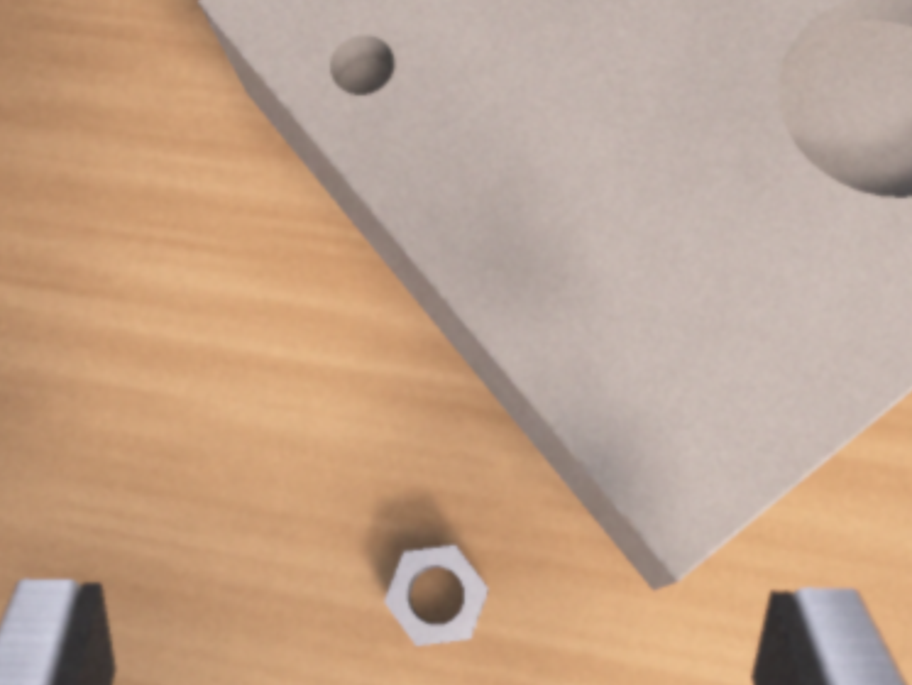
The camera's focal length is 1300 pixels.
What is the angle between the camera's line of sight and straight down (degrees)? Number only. 13
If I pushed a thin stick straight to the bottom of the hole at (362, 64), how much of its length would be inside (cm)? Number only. 1.0
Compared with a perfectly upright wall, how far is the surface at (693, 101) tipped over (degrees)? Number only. 90
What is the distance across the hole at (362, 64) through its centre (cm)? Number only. 1.1
